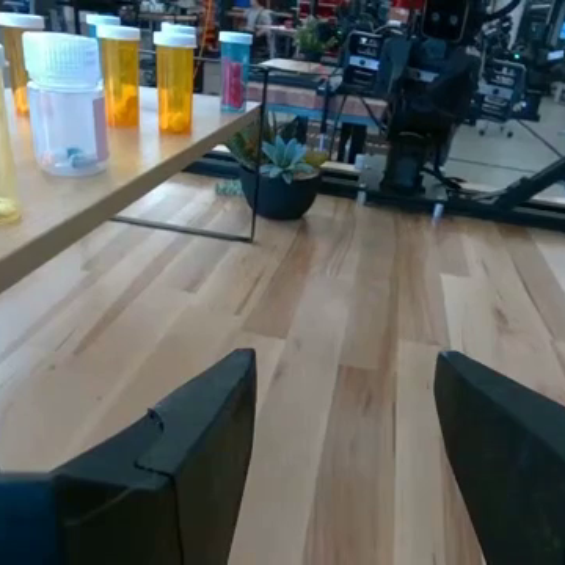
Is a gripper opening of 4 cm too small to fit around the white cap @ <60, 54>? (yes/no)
no
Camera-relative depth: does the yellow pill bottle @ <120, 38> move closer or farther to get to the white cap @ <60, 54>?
closer
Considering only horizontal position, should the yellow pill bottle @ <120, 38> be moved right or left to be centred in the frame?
right
